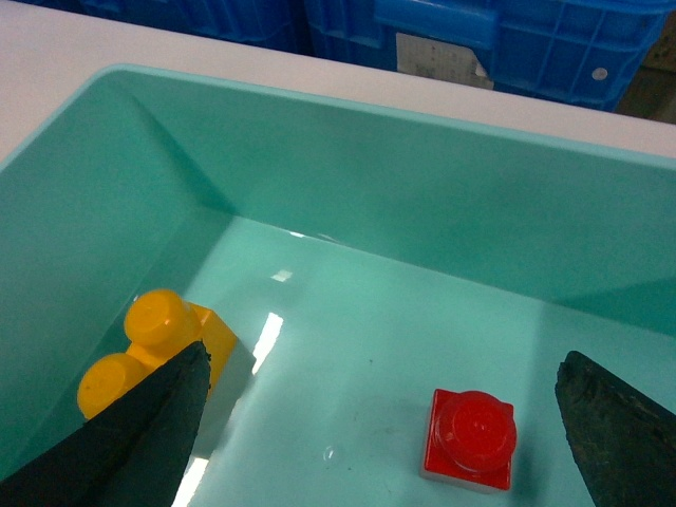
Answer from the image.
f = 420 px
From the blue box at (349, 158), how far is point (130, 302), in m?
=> Straight line: 0.159 metres.
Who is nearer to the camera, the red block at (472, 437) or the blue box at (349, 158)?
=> Looks like the red block.
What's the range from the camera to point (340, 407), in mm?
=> Maybe 210 millimetres.
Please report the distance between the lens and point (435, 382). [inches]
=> 8.3 inches.
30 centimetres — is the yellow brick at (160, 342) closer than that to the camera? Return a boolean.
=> True
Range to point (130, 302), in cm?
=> It's 25.3 centimetres away.
